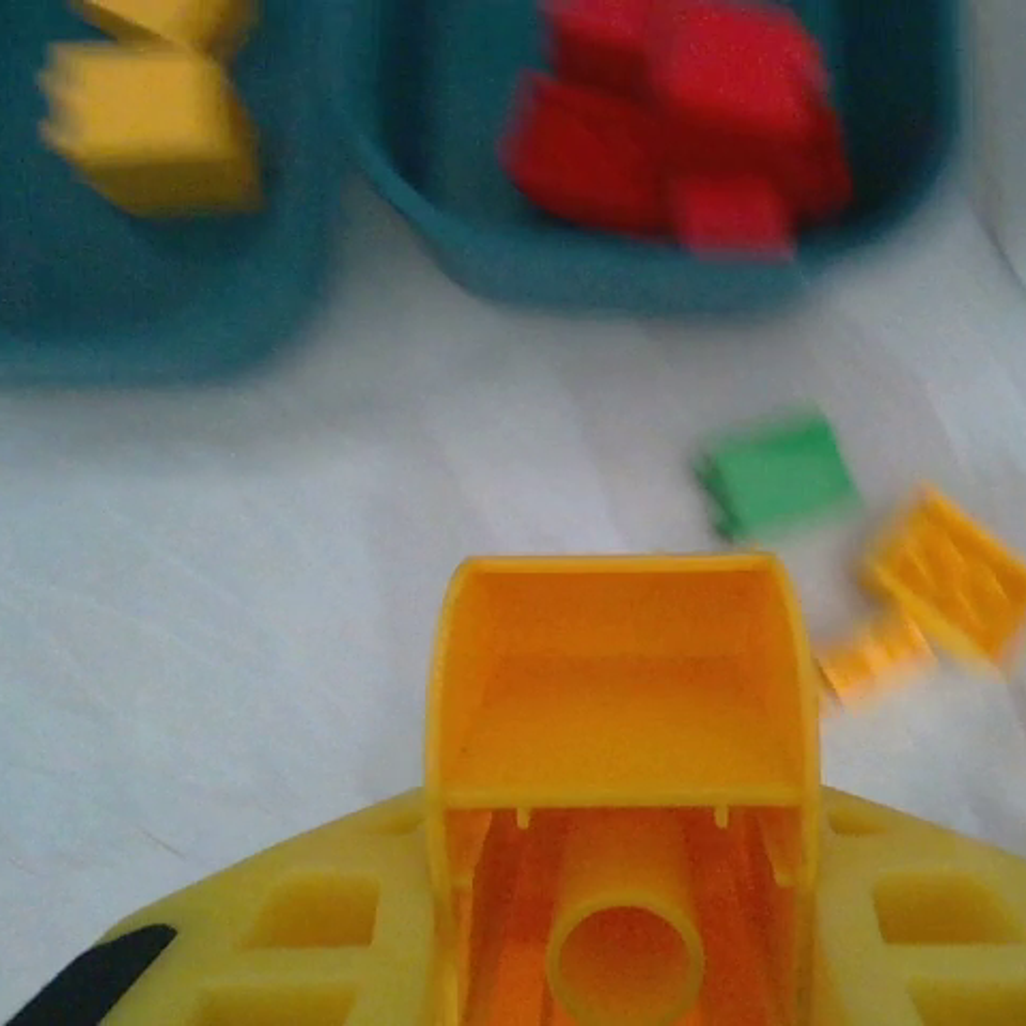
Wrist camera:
Input: Edge to edge, how wide is the square yellow plastic brick @ [148, 122]? Use a full sentence.
Output: A grasp on the square yellow plastic brick @ [148, 122] requires a jaw opening of about 47 millimetres.
Input: Which sits further from the lens, the dark teal plastic bin @ [432, 65] or the square yellow plastic brick @ [148, 122]? Use a full sentence.
Output: Comparing the dark teal plastic bin @ [432, 65] and the square yellow plastic brick @ [148, 122], the more distant object is the dark teal plastic bin.
